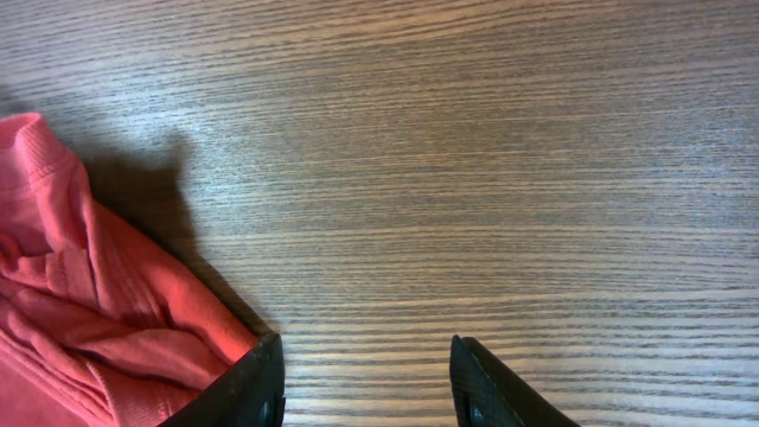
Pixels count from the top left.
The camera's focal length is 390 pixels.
Prompt: Check whether the red cloth seen at (122, 337) lies right of the TCP. Answer in JSON.
Response: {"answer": false}

